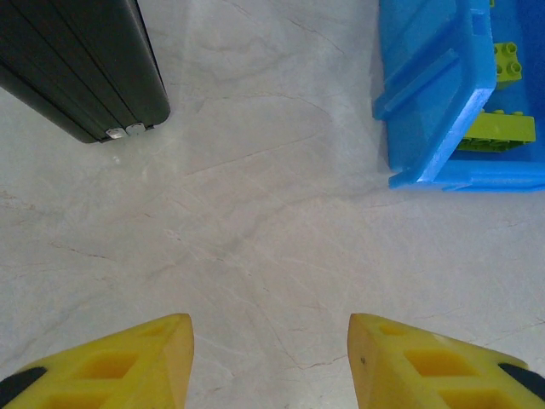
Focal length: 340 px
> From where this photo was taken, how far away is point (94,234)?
22.9 centimeters
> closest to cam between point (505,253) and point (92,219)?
Point (92,219)
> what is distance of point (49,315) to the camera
22.0 centimeters
